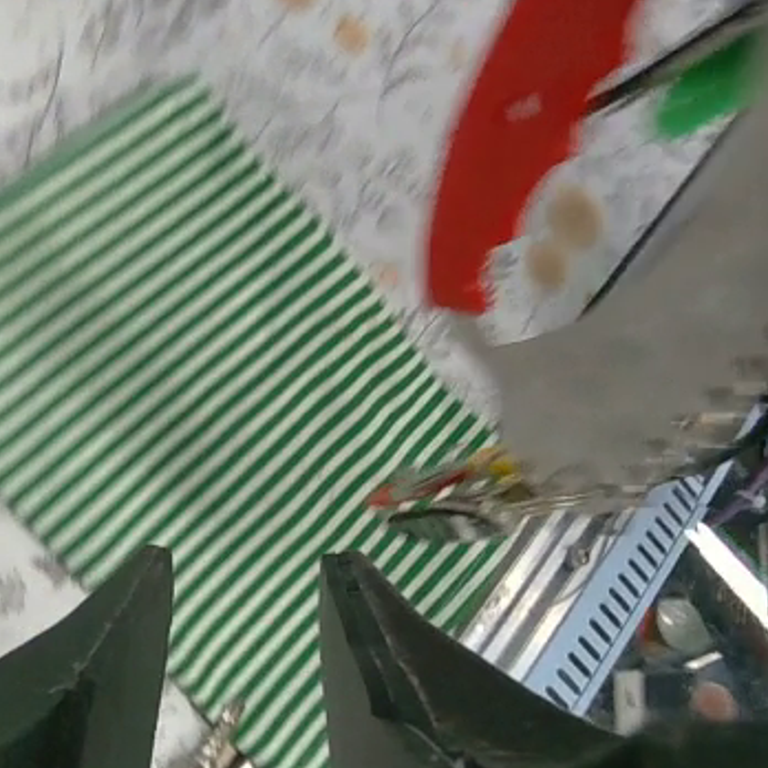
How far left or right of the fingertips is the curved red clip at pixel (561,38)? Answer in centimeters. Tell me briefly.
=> From here, 6.2 cm right.
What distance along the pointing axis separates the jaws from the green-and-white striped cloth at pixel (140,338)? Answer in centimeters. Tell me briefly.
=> Still 19.8 cm.
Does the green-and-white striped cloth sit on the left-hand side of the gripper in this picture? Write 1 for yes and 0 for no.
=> 1
